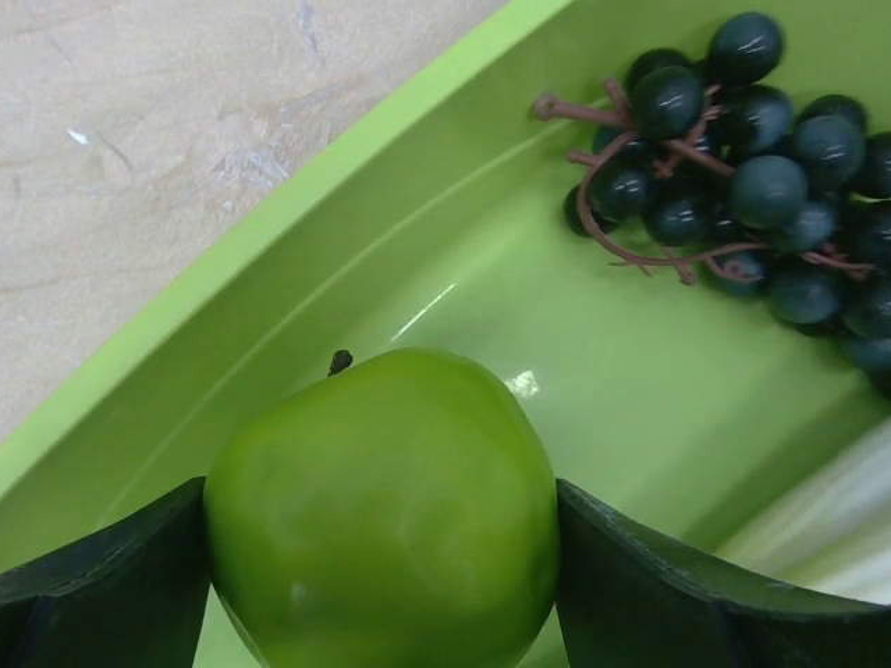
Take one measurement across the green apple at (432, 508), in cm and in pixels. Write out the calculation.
Physical size ≈ 6.7 cm
Edges: (206, 508), (556, 508)
Size in the image = 556 − 206 = 350 px
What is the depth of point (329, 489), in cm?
10.4
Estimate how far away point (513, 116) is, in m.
0.157
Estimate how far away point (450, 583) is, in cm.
10.2
